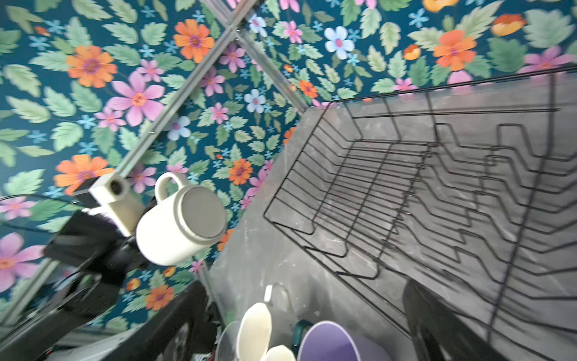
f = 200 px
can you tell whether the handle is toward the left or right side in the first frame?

Left

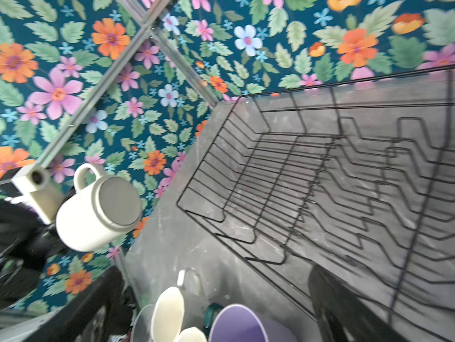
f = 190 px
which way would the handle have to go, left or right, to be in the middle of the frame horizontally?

Right

